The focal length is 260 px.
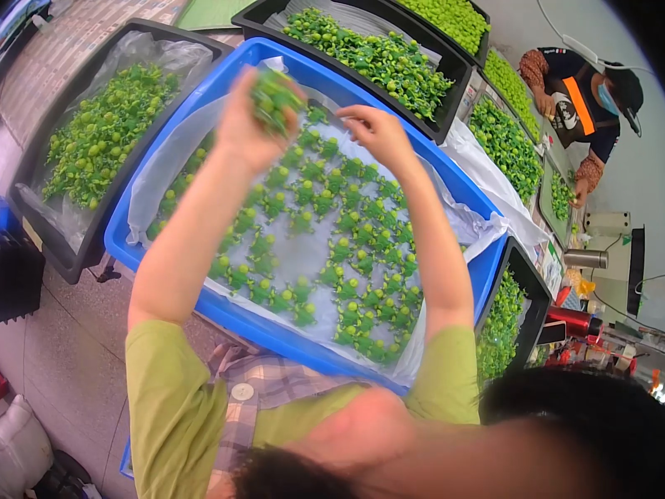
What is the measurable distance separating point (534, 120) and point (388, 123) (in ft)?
2.557

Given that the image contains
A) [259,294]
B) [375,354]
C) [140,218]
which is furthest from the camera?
[375,354]

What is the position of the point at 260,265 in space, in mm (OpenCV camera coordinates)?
(-107, 23, 374)

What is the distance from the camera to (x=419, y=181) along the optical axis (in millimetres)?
303

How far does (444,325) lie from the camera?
0.313 meters

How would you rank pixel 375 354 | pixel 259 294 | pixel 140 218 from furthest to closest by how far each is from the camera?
pixel 375 354 → pixel 259 294 → pixel 140 218

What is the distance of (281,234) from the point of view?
15.71 inches

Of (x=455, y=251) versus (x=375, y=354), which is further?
(x=375, y=354)

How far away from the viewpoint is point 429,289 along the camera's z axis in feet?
1.103

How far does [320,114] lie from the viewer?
399 mm

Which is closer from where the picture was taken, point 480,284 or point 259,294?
point 259,294

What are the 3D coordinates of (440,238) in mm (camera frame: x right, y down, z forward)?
(142, -16, 316)

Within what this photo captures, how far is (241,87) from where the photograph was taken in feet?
0.686

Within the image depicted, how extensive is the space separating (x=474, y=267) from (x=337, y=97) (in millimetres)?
403

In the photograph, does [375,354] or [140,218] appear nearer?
[140,218]

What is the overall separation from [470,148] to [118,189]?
0.604m

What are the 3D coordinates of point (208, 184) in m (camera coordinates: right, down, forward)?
(-0.119, -0.064, 0.222)

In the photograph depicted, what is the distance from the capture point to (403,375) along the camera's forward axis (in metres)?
0.412

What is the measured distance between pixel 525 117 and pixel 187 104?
0.904 m

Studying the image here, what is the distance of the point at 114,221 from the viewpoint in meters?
0.245

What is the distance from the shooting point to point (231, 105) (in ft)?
0.689

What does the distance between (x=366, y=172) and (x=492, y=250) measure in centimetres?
30.0

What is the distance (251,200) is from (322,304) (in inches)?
7.91
